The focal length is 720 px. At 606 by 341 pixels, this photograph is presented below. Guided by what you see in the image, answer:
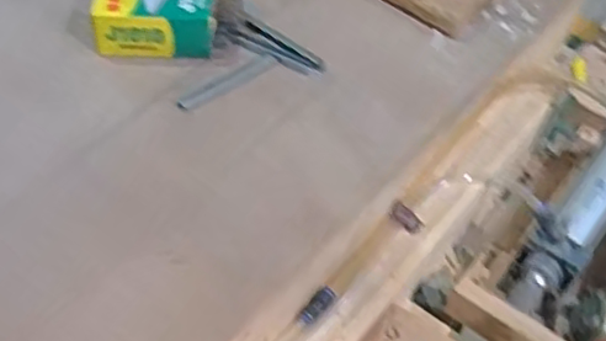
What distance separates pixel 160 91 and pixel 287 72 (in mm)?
132

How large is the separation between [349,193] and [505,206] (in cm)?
26.8

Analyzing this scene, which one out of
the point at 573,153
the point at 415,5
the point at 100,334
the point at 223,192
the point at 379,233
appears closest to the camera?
the point at 100,334

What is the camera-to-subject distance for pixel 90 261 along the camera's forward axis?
60.4 centimetres

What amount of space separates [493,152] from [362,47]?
0.180 m

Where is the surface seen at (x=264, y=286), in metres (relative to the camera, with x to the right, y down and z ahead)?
(-0.033, 0.099, 0.605)

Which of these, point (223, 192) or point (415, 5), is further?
point (415, 5)

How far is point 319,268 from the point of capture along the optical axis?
0.644 metres

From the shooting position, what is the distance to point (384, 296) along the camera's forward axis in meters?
0.680

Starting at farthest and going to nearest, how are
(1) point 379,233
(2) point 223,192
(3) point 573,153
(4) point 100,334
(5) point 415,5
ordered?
(3) point 573,153, (5) point 415,5, (1) point 379,233, (2) point 223,192, (4) point 100,334

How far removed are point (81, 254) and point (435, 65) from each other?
0.404 metres

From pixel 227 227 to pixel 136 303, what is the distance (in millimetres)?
102

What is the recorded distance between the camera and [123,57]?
73.5 cm

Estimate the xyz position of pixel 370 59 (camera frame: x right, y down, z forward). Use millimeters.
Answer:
(69, -114, 773)

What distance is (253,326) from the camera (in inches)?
23.62

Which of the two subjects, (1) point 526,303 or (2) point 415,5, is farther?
(2) point 415,5

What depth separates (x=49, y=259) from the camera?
599 millimetres

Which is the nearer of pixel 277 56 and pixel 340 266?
pixel 340 266

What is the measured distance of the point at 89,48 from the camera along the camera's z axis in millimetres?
749

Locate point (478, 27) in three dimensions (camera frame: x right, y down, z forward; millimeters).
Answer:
(184, -149, 791)

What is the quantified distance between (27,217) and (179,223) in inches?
5.19

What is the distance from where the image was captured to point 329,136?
0.707 m

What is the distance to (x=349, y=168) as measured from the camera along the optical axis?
2.238 feet
